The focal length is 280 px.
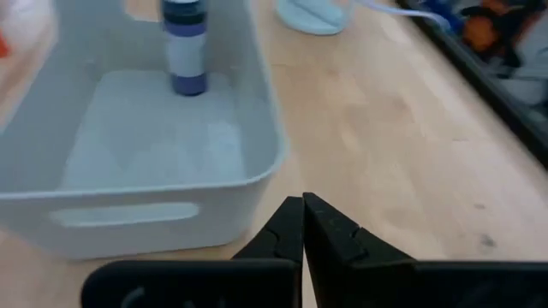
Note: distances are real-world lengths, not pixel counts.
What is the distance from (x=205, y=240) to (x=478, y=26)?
2.808 metres

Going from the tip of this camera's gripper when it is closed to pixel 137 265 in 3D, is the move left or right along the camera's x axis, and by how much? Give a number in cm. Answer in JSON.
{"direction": "left", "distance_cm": 2.8}

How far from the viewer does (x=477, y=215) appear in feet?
0.744

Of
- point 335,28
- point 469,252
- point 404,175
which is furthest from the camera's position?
point 335,28

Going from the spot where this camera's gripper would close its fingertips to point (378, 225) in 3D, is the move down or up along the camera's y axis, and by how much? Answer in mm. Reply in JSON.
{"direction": "down", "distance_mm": 34}

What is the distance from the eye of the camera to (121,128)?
219 mm

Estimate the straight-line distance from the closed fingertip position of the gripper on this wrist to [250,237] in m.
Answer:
0.085

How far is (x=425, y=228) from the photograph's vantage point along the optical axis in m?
0.211

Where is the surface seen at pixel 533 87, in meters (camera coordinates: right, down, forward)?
(2.058, -0.538, 2.198)

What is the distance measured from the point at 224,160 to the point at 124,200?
0.107 m

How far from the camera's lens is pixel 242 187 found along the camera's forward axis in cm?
12.0

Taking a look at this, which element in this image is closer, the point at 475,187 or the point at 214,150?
the point at 214,150

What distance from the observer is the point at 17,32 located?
276mm

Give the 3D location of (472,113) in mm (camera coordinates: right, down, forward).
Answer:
(227, -48, 318)

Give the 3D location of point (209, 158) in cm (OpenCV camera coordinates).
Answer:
(-5.1, 0.3, 21.5)

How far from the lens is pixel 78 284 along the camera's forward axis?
0.496 feet

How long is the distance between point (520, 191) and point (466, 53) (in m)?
0.221

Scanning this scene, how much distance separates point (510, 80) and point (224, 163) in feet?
9.308

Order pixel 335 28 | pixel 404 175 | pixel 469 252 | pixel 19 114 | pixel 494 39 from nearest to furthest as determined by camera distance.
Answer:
1. pixel 19 114
2. pixel 469 252
3. pixel 404 175
4. pixel 335 28
5. pixel 494 39

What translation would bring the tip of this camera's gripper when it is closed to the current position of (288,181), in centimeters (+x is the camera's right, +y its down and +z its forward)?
(-0.1, 0.2, 10.8)

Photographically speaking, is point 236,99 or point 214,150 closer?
point 214,150

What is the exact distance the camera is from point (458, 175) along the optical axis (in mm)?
252

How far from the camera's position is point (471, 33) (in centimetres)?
222.8

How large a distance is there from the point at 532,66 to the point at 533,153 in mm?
3035

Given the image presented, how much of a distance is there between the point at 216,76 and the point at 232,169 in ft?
0.365

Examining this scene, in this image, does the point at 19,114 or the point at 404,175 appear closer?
the point at 19,114

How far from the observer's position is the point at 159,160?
20.7 cm
